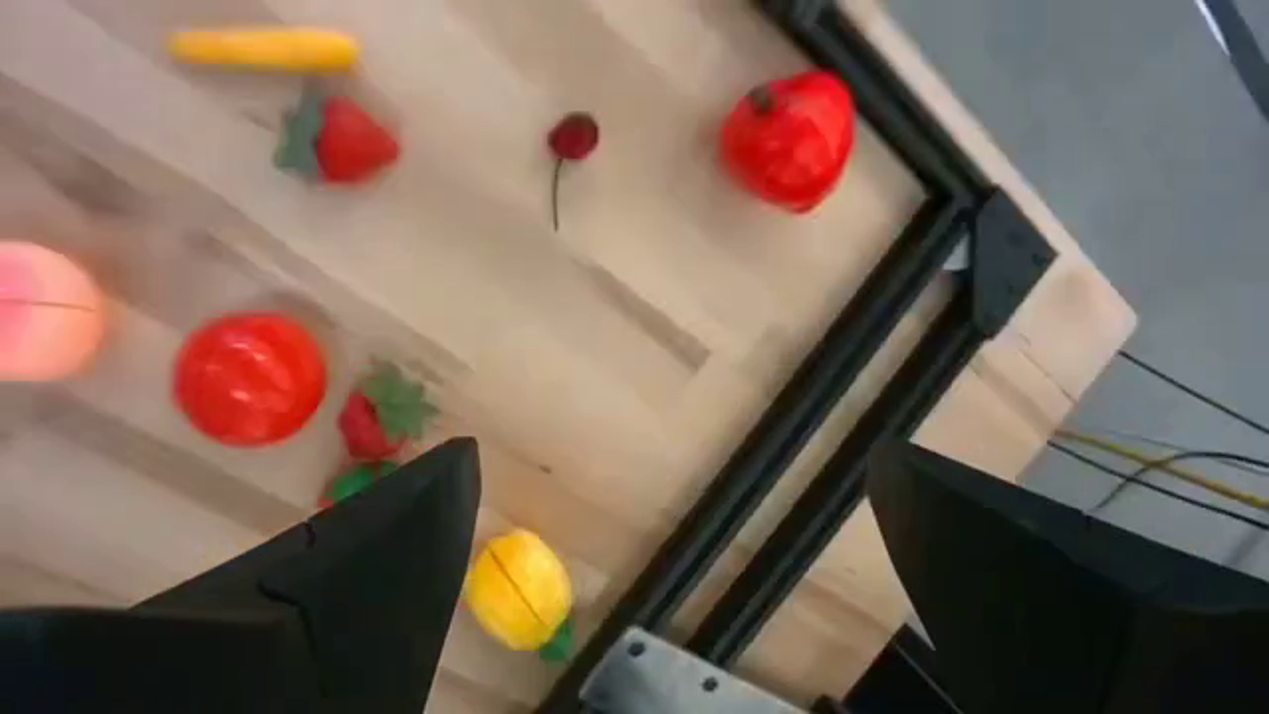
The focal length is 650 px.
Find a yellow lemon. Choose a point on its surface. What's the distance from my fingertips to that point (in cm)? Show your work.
Where the fingertips would meet: at (693, 465), depth ≈ 10.9 cm
Yellow lemon: at (518, 588), depth ≈ 29.6 cm
Ahead = object depth − fingertip depth = 29.6 − 10.9 = 18.7 cm
Right of the fingertips ≈ -6.2 cm
Down from the fingertips ≈ 8.8 cm
Total distance = √(ahead² + right² + down²) = √(18.7² + (-6.2)² + 8.8²) = 21.6 cm
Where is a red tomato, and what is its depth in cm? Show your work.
Pixel: (248, 359)
Edges: (249, 314), (249, 445)
Apparent size = 445 − 314 = 131 px
Physical size ≈ 5.1 cm
Distance = focal length × physical size ÷ apparent size = 650 × 5.1 ÷ 131 = 25.3 cm
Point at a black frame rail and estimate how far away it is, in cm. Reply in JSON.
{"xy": [966, 211], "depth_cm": 33.7}
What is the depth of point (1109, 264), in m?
1.476
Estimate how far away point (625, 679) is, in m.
0.346
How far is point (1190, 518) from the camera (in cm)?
163.1
